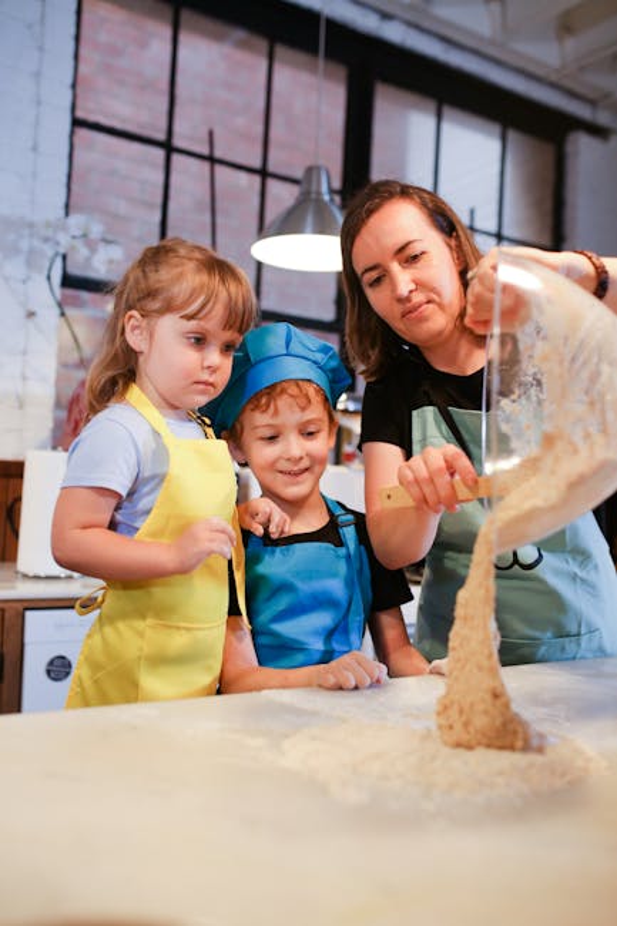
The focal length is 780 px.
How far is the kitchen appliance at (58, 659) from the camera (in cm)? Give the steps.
Edge pixels: (58, 607), (55, 710)
Actual span ~ 28.8 cm
Span in pixels = sqrt((58 - 55)**2 + (710 - 607)**2) = 103 px
Distance from the camera = focal length * actual span / span in pixels = 780 * 28.8 / 103 = 218.1 cm
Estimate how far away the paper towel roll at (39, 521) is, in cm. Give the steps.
Edge pixels: (44, 450), (43, 577)
Actual span ~ 37.0 cm
Span in pixels = sqrt((44 - 43)**2 + (577 - 450)**2) = 127 px
Distance from the camera = focal length * actual span / span in pixels = 780 * 37.0 / 127 = 227.2 cm
